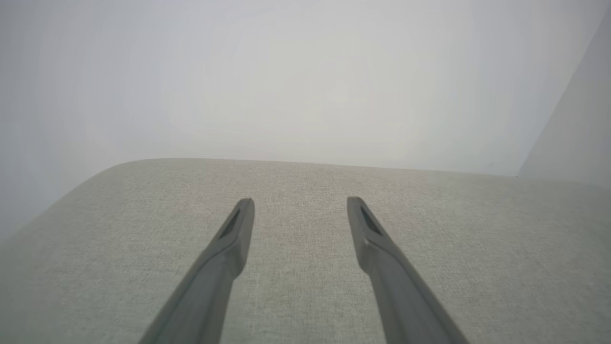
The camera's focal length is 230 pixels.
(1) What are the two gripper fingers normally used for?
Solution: Grasping and holding objects
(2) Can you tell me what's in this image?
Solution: Two grey gripper fingers reach in over an empty, speckled grey surface with a plain pale backdrop behind it.
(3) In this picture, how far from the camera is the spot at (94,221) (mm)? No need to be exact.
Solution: Approximately 277mm.
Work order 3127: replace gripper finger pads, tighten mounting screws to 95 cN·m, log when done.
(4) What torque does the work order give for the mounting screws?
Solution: 95 cN·m
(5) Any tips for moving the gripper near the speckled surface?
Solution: Approach slowly and stop before the fingertips press into or scrape the surface.
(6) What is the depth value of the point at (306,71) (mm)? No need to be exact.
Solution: Roughly 522mm.
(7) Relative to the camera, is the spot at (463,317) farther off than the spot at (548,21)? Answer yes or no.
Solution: no
